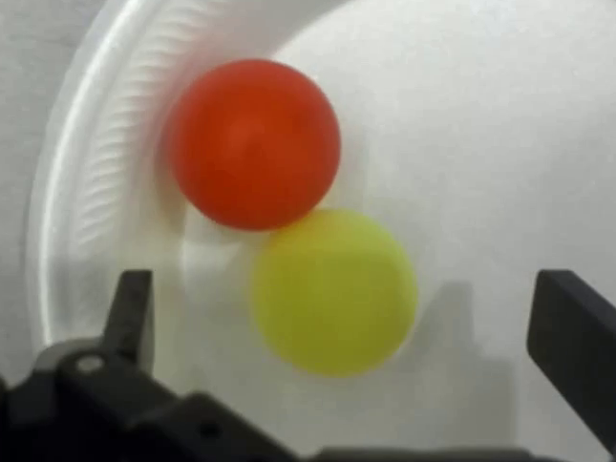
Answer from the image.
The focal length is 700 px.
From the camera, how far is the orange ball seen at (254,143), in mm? ~152 mm.
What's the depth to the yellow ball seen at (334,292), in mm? ~168 mm.
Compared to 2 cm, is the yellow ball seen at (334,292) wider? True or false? True.
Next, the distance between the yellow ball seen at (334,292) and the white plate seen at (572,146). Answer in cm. ~7.5 cm.
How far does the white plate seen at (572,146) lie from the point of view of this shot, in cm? ~18.1 cm.
